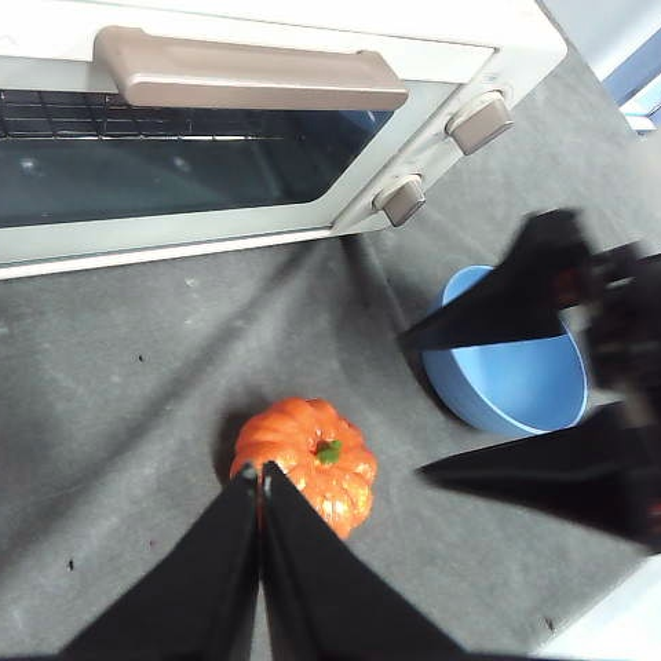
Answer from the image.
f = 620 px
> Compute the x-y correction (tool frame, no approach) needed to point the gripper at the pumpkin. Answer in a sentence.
Shift it 1.0 inches right and 4.6 inches down.
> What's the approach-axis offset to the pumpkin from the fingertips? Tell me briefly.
Approximately 7.2 inches.
